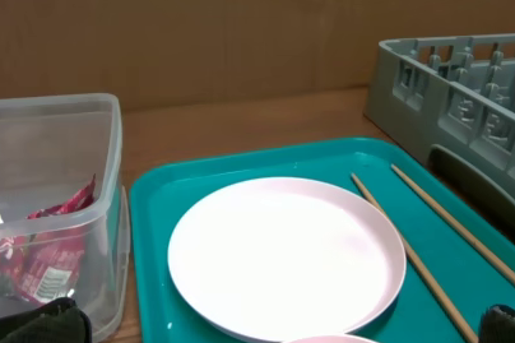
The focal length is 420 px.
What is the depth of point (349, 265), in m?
0.337
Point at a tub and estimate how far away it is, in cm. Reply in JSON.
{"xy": [1, 186], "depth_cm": 37.6}
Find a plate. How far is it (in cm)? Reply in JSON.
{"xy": [288, 256], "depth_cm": 34.4}
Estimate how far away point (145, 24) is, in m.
0.538
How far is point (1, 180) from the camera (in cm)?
37.3
